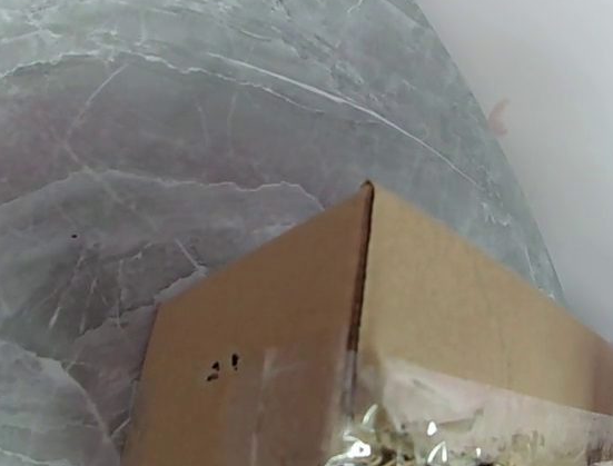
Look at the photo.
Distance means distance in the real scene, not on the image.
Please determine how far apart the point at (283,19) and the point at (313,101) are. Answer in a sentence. I get 8.3 centimeters.
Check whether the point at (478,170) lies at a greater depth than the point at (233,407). Yes
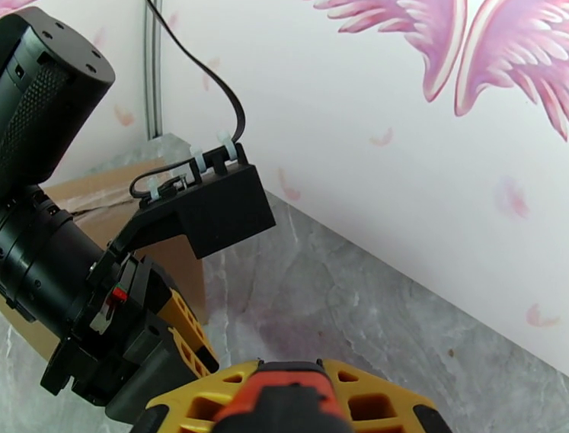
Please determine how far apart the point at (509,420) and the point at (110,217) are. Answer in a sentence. I get 56.4 centimeters.
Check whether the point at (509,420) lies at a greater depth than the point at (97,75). Yes
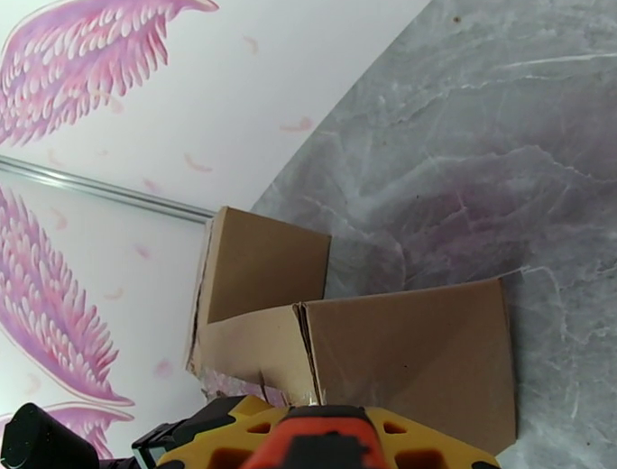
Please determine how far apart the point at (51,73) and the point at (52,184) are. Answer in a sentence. I get 36.8 centimeters.
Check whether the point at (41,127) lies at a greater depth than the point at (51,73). Yes
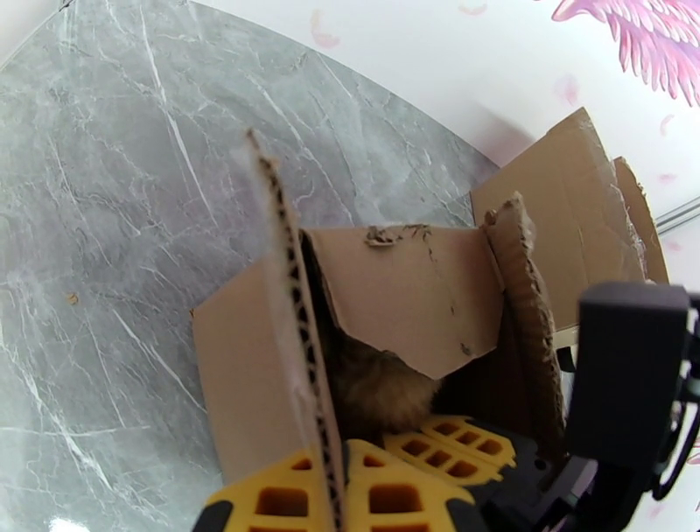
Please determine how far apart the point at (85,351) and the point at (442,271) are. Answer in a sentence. I get 24.4 centimeters.
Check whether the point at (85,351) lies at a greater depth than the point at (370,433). Yes
